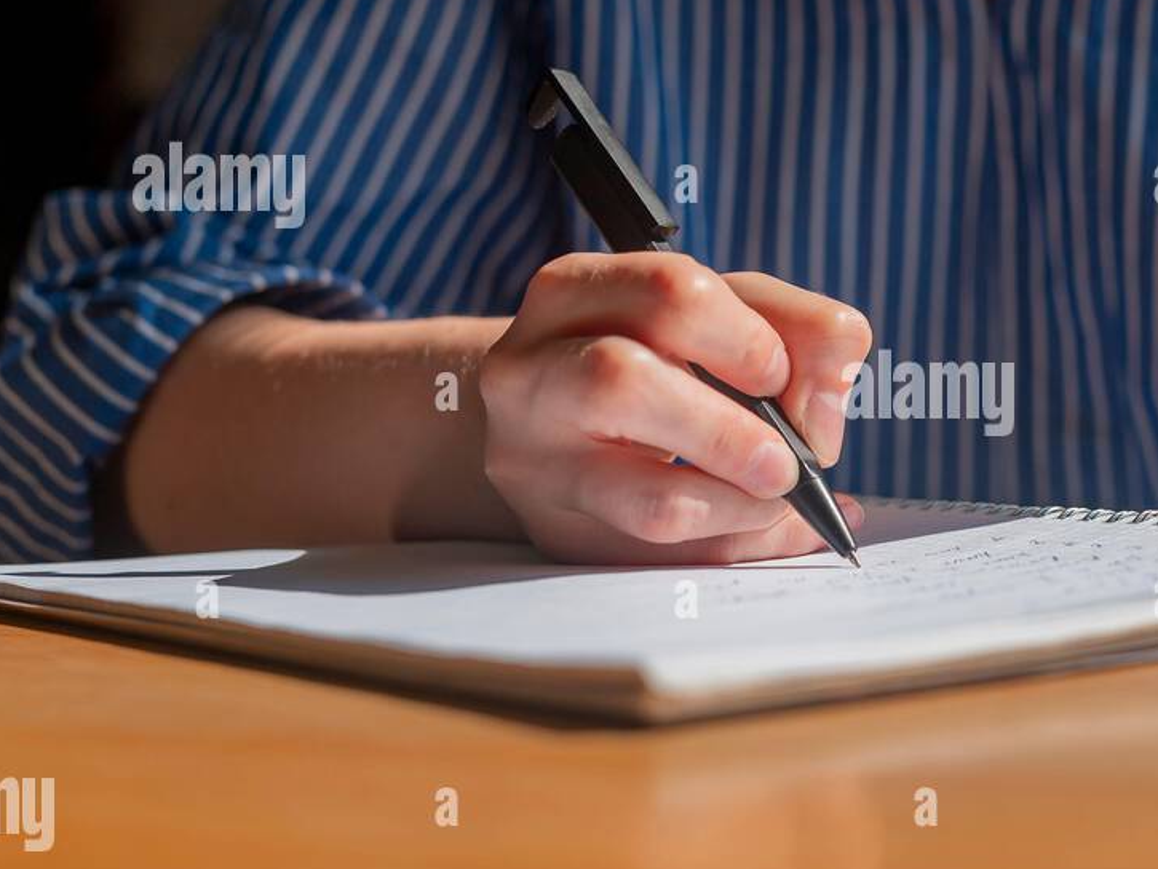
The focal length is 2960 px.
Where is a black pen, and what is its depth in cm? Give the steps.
Position in the image: (655, 230)
Edge pixels: (542, 80), (858, 563)
Apparent size = sqrt((858 - 542)^2 + (563 - 80)^2) = 577 px
True size: about 13.6 cm
Distance = focal length * true size / apparent size = 2960 * 13.6 / 577 = 69.8 cm
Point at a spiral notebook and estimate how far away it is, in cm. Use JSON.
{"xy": [761, 612], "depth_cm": 56.1}
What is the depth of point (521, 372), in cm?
64.1
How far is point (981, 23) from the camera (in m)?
0.92
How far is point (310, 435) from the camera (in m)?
0.74
